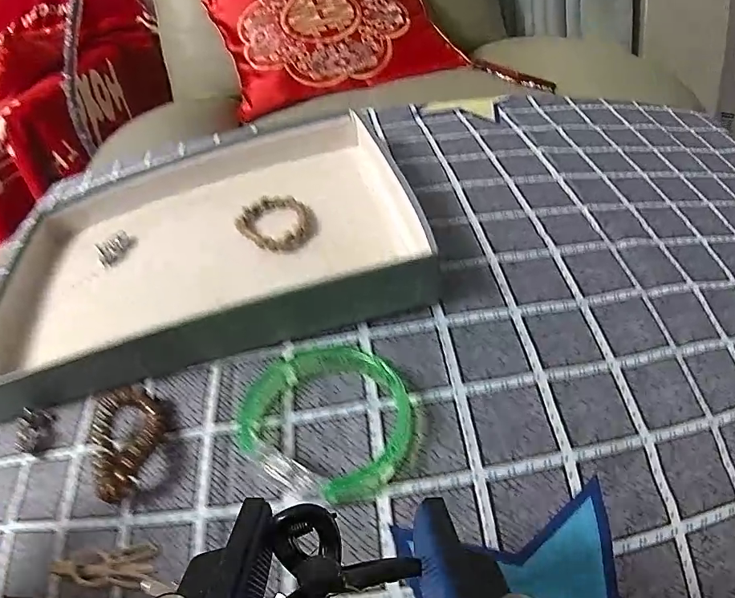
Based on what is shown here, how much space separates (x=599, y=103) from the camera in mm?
448

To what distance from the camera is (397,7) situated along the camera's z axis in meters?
0.83

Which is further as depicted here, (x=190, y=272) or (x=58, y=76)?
(x=58, y=76)

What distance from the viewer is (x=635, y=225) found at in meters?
0.30

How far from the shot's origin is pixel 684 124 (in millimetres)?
416

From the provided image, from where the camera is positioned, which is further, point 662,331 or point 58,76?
point 58,76

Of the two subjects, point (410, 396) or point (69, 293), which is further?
point (69, 293)

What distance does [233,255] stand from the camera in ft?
1.03

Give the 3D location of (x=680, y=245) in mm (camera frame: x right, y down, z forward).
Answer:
(205, -44, 278)

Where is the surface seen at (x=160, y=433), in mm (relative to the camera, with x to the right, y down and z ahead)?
(-98, 61, 212)

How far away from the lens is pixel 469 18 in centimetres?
98.9

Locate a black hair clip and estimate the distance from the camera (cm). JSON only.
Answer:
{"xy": [314, 564], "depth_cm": 10.1}

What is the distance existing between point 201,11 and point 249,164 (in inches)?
31.46

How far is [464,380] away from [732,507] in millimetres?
140

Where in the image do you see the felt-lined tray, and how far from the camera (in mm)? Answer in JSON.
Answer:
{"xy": [225, 331], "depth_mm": 237}

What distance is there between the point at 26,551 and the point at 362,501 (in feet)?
0.57

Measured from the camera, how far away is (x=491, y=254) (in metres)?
0.29

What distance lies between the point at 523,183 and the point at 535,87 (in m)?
0.45

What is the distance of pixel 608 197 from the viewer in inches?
12.64
